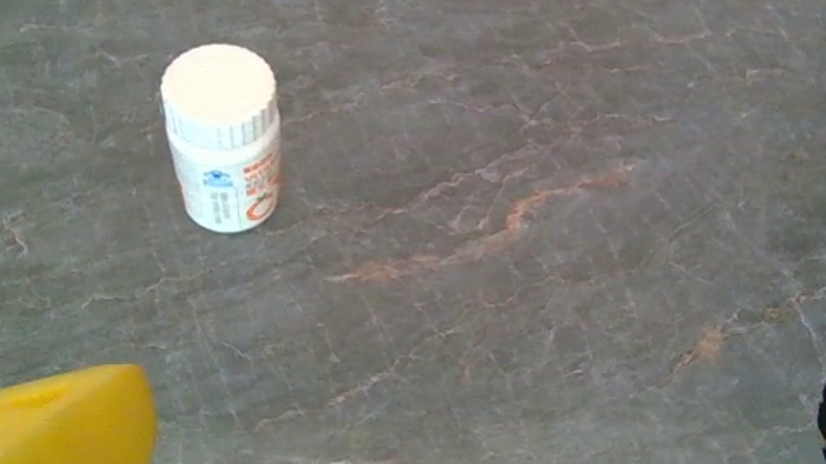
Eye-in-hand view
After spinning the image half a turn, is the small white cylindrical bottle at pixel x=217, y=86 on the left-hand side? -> no
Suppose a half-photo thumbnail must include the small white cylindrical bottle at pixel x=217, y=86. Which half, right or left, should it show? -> left
